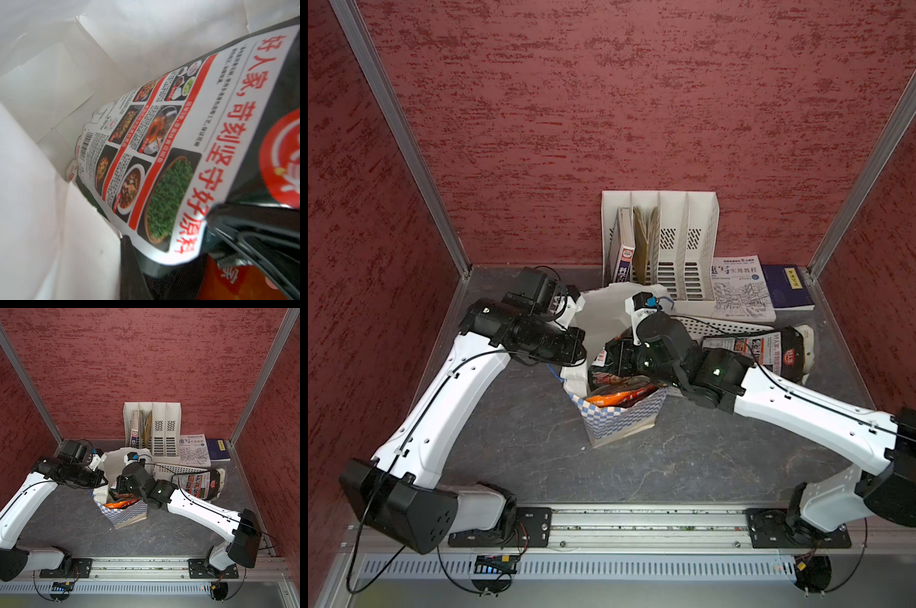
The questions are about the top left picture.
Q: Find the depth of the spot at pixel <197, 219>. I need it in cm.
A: 10 cm.
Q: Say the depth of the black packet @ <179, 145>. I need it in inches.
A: 4 in.
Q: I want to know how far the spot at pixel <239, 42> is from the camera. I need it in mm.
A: 116 mm.
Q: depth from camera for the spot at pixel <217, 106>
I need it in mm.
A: 109 mm.
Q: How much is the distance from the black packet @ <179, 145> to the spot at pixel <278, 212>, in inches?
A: 2 in.
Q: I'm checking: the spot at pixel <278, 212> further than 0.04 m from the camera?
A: Yes.
